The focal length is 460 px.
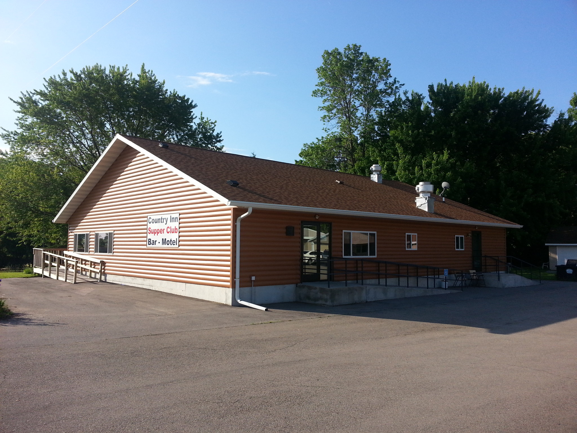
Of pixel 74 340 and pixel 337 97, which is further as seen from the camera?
pixel 337 97

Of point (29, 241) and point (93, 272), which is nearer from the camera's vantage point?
point (93, 272)

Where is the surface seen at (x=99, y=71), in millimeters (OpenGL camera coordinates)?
(-14907, 11422, -36000)

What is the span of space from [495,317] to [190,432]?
10.1 meters

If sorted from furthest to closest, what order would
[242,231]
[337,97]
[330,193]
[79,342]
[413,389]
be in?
1. [337,97]
2. [330,193]
3. [242,231]
4. [79,342]
5. [413,389]

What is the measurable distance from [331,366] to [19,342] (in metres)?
5.55

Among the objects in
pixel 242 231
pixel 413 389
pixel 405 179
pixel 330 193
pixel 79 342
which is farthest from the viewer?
pixel 405 179

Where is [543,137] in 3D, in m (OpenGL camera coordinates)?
(19.70, 6.11, -35.31)

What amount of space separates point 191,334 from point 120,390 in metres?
3.60

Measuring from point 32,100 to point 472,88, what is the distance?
3480 centimetres

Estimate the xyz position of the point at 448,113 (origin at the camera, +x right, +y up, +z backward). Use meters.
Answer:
(13.38, 8.56, -38.09)

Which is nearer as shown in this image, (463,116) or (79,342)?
(79,342)

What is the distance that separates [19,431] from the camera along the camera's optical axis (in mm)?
4379

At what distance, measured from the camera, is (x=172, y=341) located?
8555mm

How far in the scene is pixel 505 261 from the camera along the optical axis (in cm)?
2573

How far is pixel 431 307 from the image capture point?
1404 cm

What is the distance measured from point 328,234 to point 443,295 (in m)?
5.61

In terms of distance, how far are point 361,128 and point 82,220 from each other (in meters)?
29.1

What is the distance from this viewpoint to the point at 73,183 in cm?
3369

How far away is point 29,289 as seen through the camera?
16.4m

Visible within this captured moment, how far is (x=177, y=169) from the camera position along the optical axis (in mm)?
14820

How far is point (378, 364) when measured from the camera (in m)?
7.11

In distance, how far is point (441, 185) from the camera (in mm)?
28453
